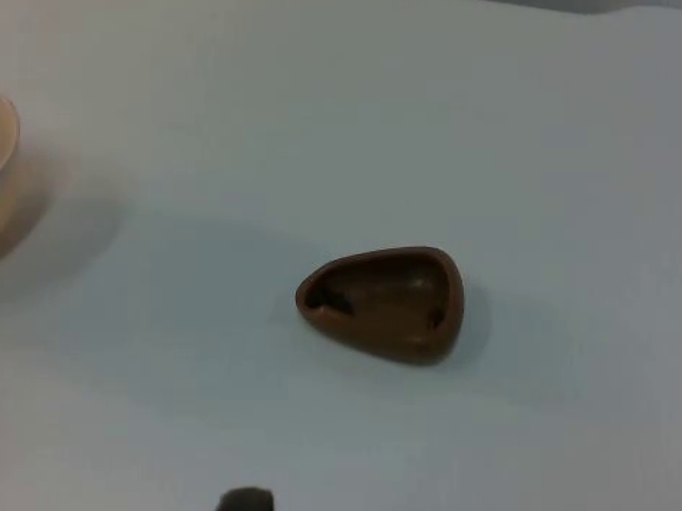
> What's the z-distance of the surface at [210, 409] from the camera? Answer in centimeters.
I'd estimate 46.0 centimeters.
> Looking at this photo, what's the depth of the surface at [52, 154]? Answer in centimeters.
61.7 centimeters from the camera.
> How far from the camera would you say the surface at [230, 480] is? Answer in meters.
Somewhere near 0.430 meters.
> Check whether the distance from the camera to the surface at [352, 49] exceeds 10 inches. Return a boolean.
True
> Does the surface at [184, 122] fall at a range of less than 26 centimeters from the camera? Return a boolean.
False
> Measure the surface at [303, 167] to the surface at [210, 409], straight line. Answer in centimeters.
approx 20.4 centimeters
